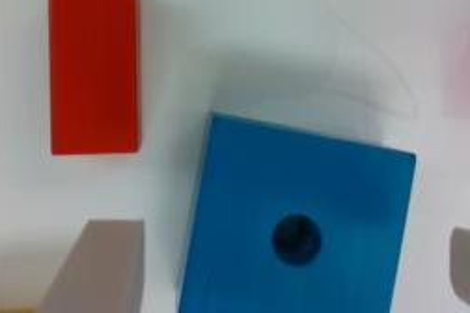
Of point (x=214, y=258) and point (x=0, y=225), point (x=0, y=225) is lower.
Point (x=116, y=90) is 1 inch above the tabletop.
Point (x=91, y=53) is 1 inch above the tabletop.
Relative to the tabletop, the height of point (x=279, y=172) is 1 inch.
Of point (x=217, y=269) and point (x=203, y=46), point (x=203, y=46) is lower.
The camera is 8 inches above the tabletop.
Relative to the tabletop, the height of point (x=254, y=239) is 1 inch.
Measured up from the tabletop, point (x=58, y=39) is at 1 inch.
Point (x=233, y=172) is 1 inch above the tabletop.
